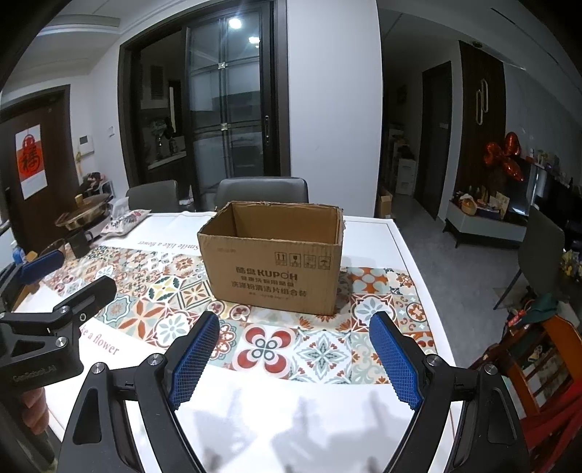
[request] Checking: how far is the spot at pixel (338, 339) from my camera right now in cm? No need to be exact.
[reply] 35 cm
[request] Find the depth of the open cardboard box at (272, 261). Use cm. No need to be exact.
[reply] 34 cm
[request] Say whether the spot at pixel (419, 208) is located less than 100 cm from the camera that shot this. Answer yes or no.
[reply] No
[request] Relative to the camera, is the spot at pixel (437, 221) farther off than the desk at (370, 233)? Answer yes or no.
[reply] Yes
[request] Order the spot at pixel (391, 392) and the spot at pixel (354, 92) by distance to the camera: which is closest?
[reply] The spot at pixel (391, 392)
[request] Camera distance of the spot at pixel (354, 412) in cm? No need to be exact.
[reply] 24 cm
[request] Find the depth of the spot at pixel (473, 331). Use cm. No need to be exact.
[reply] 107 cm
